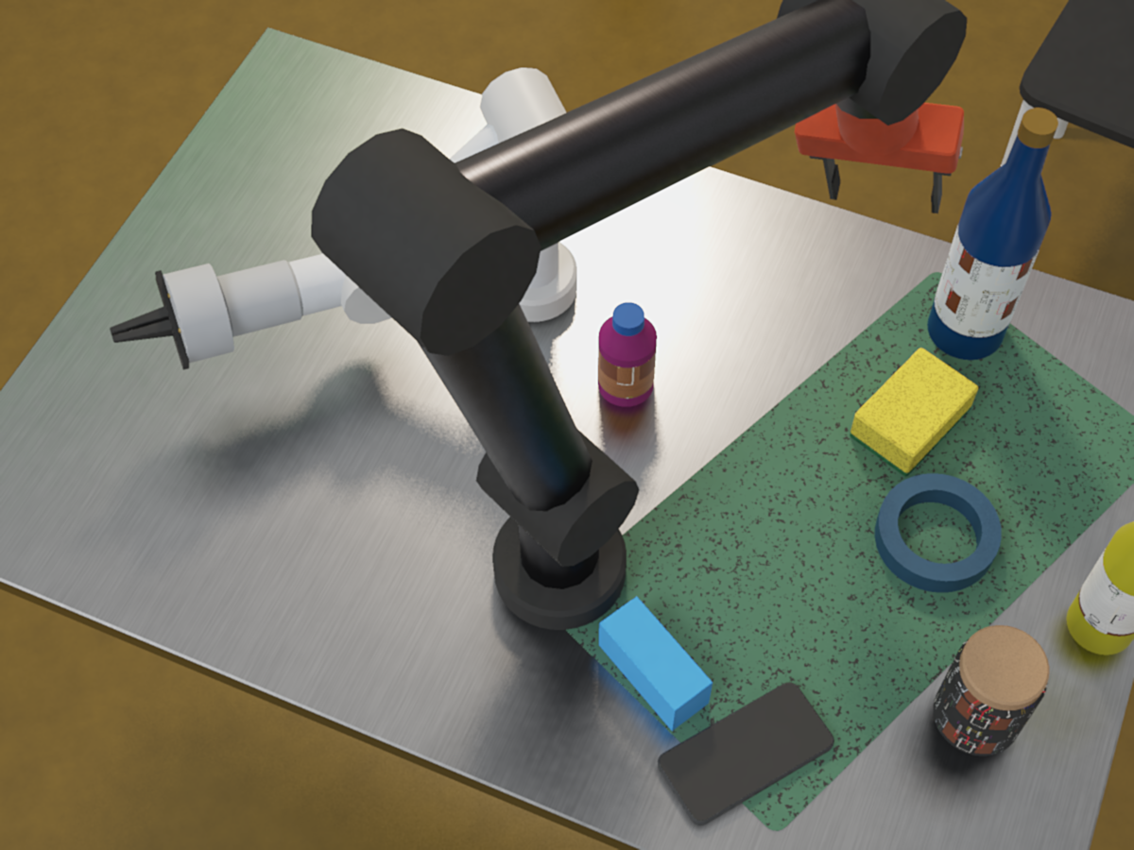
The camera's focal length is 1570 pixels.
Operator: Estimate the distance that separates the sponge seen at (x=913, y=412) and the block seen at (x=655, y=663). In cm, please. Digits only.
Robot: 36
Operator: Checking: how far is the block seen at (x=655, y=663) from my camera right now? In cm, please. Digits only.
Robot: 133
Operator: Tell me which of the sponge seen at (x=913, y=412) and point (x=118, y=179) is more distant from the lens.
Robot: point (x=118, y=179)
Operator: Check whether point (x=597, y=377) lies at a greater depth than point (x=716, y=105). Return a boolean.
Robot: True
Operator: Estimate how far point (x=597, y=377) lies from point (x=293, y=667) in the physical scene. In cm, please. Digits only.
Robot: 40
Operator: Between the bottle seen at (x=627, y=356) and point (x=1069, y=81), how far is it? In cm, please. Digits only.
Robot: 120
